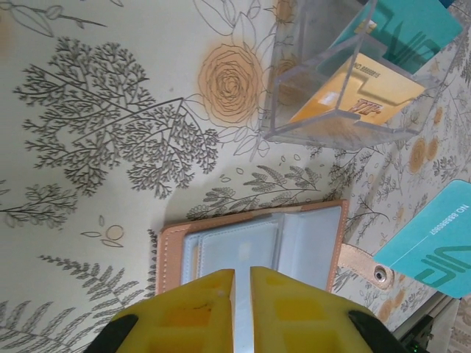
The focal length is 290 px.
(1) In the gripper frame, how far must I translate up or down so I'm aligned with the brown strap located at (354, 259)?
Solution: Go 3.8 inches down.
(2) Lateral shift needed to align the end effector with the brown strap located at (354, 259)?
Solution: Estimate: 3.8 inches to the right.
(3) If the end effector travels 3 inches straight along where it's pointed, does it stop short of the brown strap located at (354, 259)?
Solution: yes
